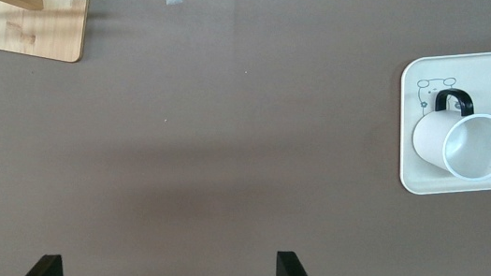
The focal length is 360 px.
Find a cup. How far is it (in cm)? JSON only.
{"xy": [436, 141], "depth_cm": 51.3}
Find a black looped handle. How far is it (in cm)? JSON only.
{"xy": [467, 108], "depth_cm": 49.8}
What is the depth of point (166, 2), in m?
0.547
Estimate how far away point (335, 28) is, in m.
0.550
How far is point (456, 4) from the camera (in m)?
0.542
